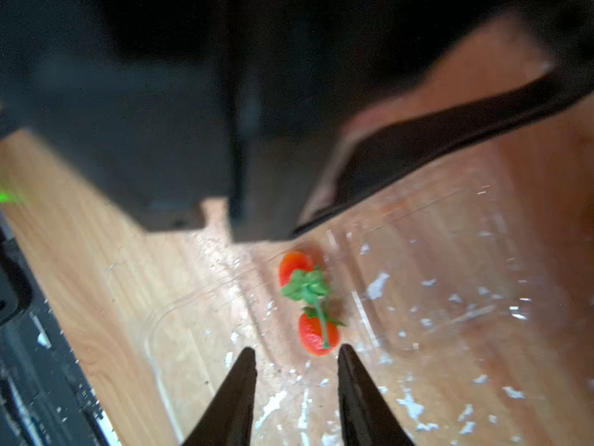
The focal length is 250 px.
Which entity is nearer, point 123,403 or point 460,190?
point 460,190

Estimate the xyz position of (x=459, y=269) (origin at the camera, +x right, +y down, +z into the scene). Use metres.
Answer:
(0.103, 0.027, 0.157)

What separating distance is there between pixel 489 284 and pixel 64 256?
12.04 inches

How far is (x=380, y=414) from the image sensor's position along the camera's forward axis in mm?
64

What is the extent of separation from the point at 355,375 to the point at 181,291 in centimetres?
14.8

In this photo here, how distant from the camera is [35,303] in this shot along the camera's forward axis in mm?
205

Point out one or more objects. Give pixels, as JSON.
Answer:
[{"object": "clear open container", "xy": [432, 270]}]

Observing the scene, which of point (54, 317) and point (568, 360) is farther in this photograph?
point (54, 317)

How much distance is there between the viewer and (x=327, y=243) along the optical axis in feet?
0.55

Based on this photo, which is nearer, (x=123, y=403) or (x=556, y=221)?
(x=556, y=221)

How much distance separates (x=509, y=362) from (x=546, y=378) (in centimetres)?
2.2

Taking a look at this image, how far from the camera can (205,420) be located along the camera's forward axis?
0.209 ft

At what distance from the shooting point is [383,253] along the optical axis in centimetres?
16.3

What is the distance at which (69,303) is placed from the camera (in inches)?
7.81

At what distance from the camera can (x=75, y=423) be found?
8.04 inches

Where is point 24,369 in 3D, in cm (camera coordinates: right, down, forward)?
(-22.2, 11.1, 20.8)

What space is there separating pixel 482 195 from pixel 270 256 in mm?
140

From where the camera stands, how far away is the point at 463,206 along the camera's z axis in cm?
15.5
